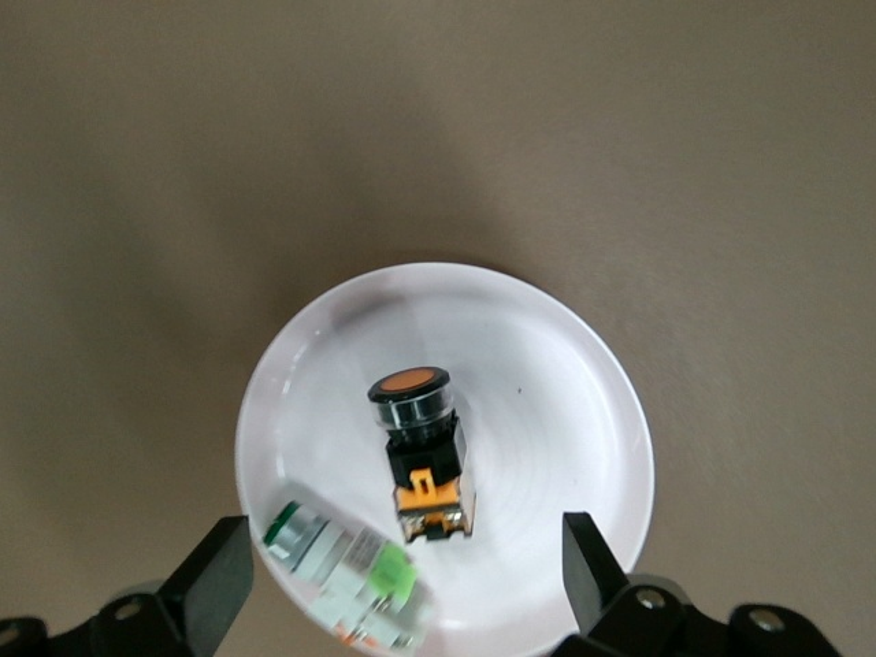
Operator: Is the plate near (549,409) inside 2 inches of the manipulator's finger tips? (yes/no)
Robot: no
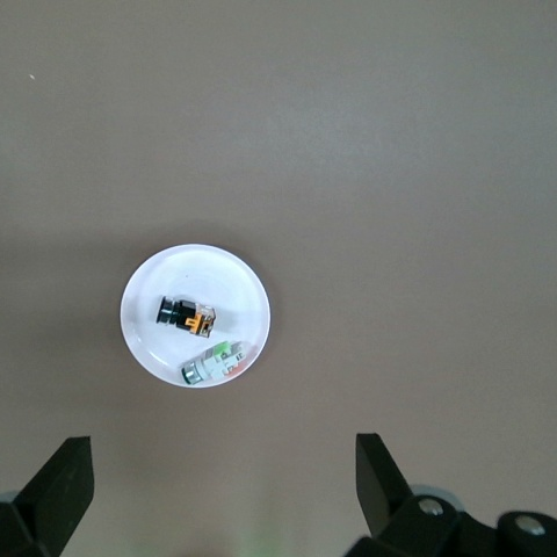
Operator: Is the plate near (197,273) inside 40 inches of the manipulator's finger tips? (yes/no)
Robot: yes
